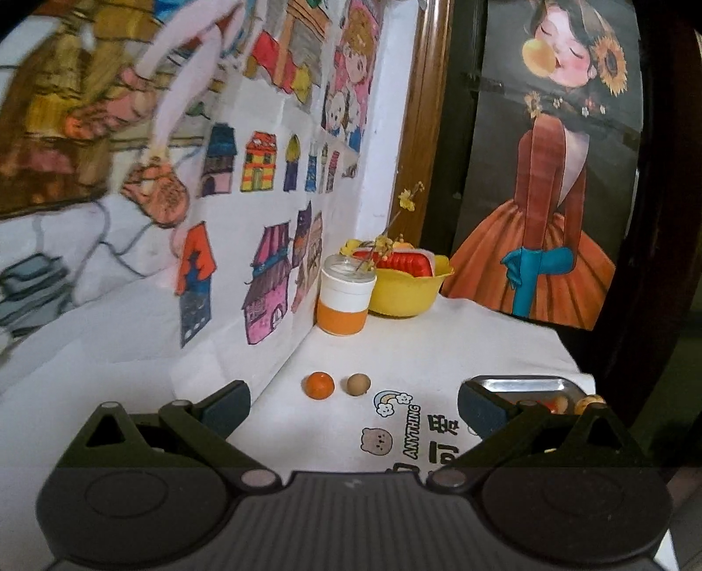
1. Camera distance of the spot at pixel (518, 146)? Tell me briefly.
It's 761 mm away.
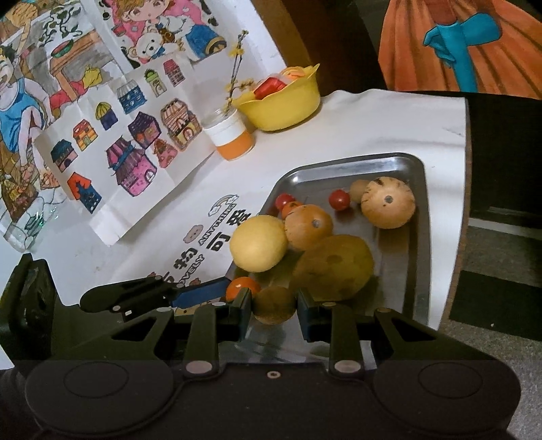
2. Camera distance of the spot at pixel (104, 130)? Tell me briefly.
It's 350 mm away.
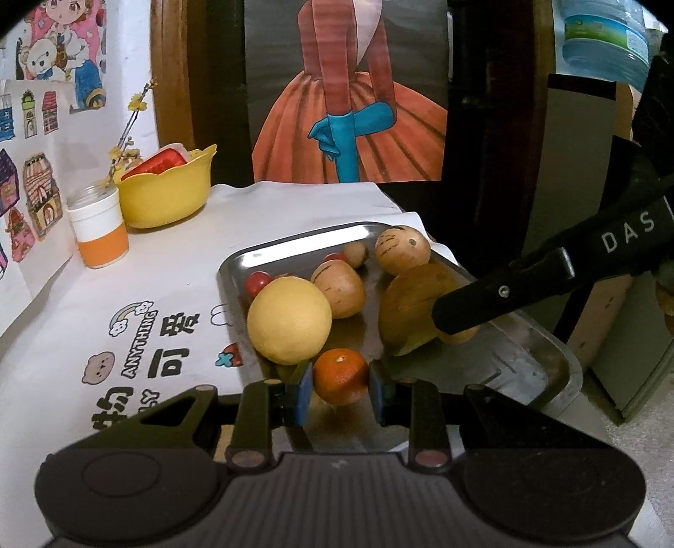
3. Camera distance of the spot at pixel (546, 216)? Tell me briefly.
It's 673 mm away.
